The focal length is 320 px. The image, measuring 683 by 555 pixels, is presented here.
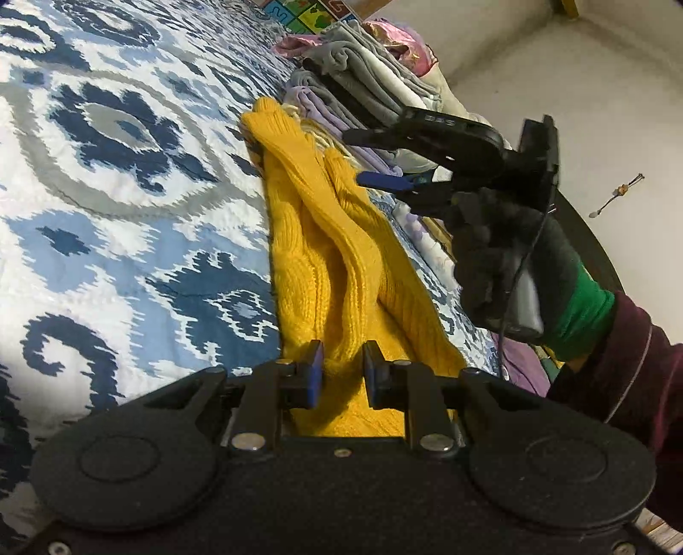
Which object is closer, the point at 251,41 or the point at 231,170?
the point at 231,170

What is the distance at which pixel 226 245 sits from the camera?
175 millimetres

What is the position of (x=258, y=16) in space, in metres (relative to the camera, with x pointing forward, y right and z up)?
(1.128, -0.413, 1.263)

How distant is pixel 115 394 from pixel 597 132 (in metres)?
1.890

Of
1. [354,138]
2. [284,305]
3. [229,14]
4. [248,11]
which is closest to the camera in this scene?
[284,305]

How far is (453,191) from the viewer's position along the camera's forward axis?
25.0cm

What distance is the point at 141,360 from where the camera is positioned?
0.320ft

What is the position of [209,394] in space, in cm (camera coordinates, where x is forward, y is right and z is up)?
(7.6, -3.6, -3.2)

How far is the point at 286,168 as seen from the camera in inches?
9.69

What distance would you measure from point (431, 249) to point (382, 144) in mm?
397

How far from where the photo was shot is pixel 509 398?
77 mm

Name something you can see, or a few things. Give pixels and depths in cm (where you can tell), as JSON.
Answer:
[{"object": "blue patterned bedspread", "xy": [128, 214], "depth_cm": 12.4}, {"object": "yellow knit sweater", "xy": [342, 273]}]

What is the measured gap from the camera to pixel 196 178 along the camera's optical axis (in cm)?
18.2

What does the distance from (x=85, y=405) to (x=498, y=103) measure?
2096 millimetres

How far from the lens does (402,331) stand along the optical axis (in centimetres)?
27.5

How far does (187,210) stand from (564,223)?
140.8 cm

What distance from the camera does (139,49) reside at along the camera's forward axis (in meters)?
0.202

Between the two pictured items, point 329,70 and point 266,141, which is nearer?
point 266,141
